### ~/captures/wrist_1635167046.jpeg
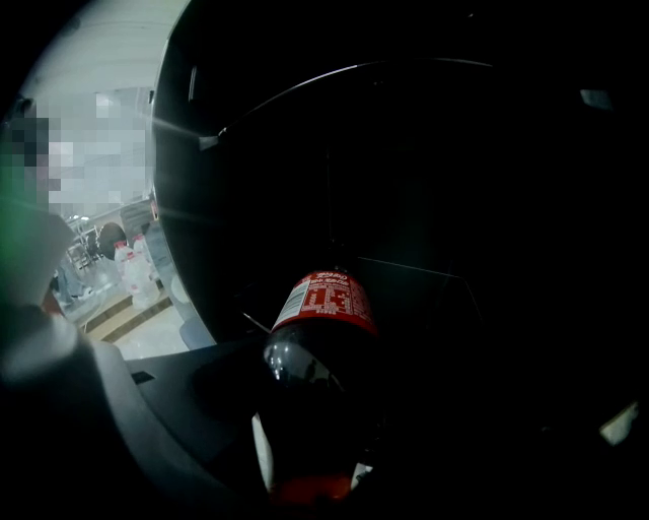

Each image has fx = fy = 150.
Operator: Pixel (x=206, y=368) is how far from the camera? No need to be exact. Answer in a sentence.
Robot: The camera's distance to pixel (x=206, y=368) comes out to 6 cm.
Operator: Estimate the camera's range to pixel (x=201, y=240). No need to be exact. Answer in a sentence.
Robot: Pixel (x=201, y=240) appears at a camera distance of 14 cm.
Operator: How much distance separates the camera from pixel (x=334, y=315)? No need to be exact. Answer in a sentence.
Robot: The depth of pixel (x=334, y=315) is 10 cm.
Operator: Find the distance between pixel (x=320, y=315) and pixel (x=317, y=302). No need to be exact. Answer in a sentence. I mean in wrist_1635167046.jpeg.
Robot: Pixel (x=320, y=315) and pixel (x=317, y=302) are 1 cm apart.
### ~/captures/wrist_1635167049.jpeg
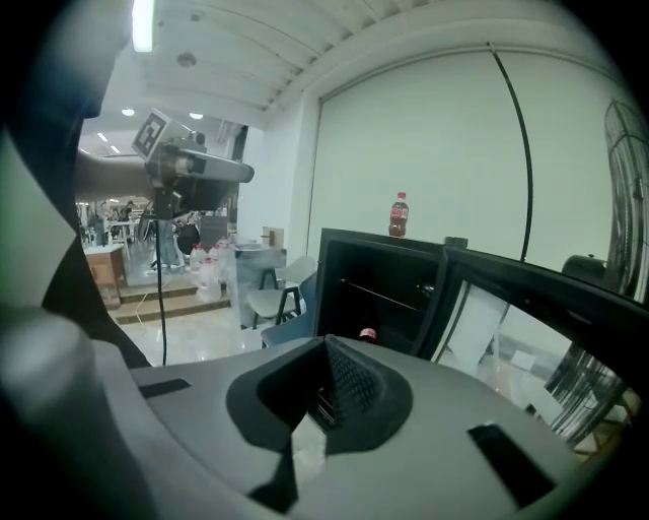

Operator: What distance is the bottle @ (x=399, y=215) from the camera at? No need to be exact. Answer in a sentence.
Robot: The bottle @ (x=399, y=215) lies at roughly 48 cm from the camera.
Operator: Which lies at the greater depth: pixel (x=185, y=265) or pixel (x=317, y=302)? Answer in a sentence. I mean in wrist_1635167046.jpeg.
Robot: Comparing pixel (x=185, y=265) with pixel (x=317, y=302), the object at greater depth is pixel (x=185, y=265).
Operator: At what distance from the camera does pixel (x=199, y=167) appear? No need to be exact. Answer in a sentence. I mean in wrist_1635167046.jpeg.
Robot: Along the camera's viewing axis, pixel (x=199, y=167) is 12 cm out.
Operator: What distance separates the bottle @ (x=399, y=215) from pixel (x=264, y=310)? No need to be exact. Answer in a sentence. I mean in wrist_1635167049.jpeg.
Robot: The real-world distance between the bottle @ (x=399, y=215) and pixel (x=264, y=310) is approximately 104 cm.
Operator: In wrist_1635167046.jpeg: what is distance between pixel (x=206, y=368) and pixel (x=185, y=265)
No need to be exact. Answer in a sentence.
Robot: As the crow flies, pixel (x=206, y=368) to pixel (x=185, y=265) is 13 cm.
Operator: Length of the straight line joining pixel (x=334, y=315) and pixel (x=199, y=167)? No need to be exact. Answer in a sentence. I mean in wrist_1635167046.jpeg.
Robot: The actual distance between pixel (x=334, y=315) and pixel (x=199, y=167) is close to 19 cm.
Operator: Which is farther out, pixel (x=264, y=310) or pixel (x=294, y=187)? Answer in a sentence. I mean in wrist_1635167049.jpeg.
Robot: Between pixel (x=294, y=187) and pixel (x=264, y=310), the one that lies farther from the camera is pixel (x=294, y=187).
